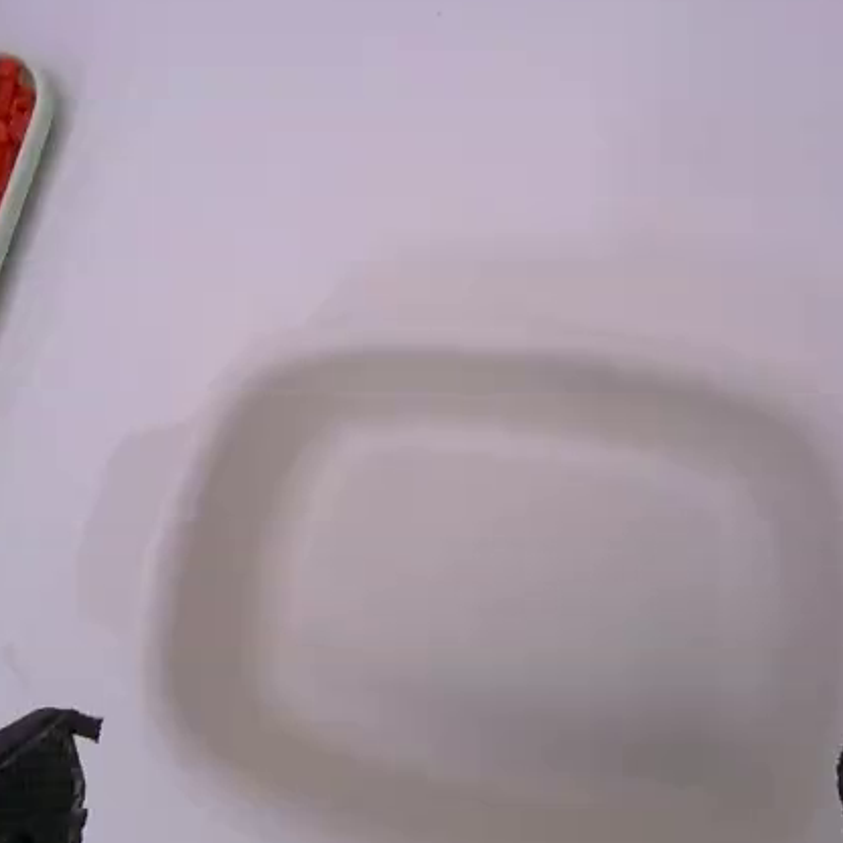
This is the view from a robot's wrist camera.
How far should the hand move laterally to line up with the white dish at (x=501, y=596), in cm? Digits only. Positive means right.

+1.1

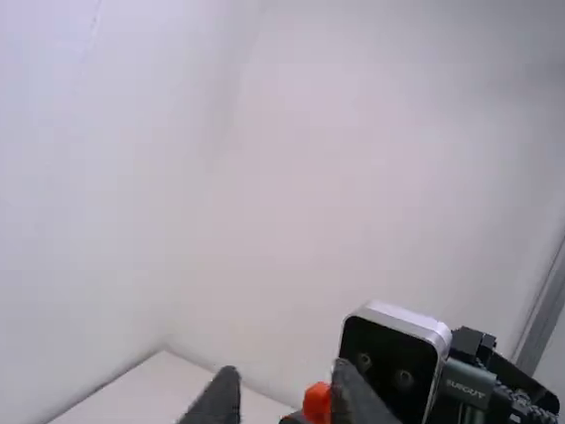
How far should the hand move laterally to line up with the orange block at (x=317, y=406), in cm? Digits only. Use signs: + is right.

+0.8

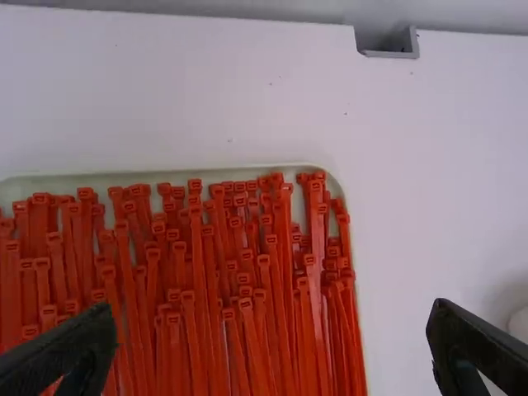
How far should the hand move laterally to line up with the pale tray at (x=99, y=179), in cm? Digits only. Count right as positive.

-12.3

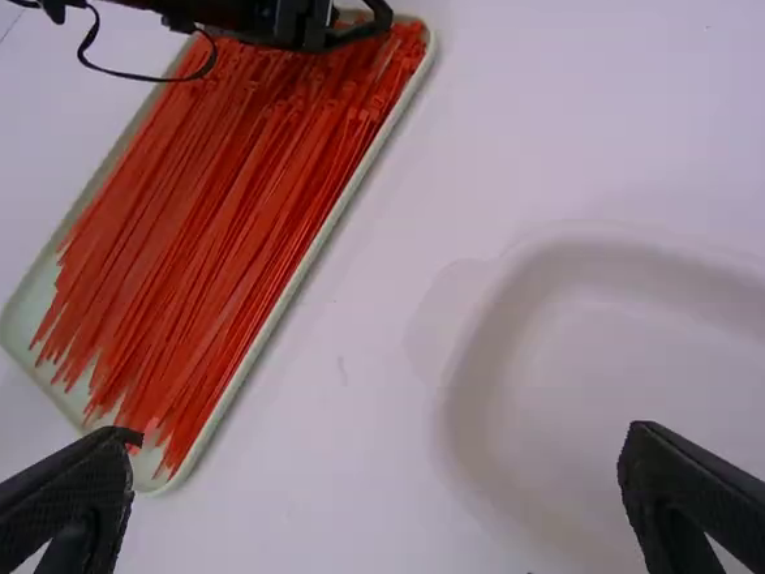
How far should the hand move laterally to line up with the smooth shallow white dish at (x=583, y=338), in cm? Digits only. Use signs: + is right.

+10.2

